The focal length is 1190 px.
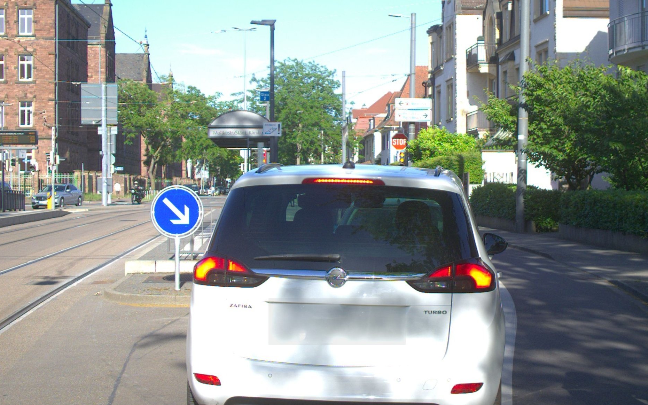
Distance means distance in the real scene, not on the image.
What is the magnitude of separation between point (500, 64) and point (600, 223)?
119 ft

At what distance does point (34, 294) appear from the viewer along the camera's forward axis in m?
16.0

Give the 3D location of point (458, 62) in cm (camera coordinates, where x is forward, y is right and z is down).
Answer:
(6999, 791, -819)

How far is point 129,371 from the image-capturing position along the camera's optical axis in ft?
31.5

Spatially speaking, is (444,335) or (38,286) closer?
(444,335)

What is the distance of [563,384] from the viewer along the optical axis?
9440 mm

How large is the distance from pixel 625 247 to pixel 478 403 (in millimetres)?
20973

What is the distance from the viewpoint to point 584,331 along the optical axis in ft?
42.4

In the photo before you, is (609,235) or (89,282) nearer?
(89,282)

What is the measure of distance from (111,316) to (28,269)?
7.51 meters

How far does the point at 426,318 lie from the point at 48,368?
15.1 feet

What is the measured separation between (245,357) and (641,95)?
76.5 ft

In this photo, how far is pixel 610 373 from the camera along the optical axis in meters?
10.1

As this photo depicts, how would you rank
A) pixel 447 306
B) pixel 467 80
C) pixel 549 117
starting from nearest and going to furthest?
pixel 447 306, pixel 549 117, pixel 467 80

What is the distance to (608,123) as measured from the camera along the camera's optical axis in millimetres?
29338

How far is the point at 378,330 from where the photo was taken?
21.0 ft

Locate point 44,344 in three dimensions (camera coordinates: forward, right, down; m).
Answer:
(11.24, -2.64, 1.33)

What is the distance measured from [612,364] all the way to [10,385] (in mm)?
5228

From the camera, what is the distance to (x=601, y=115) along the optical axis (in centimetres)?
2970

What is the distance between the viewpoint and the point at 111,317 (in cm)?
1324

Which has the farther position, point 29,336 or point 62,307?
point 62,307

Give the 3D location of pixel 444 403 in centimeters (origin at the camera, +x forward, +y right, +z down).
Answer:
(621, 63, 104)

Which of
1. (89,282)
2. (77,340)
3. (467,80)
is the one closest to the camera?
(77,340)
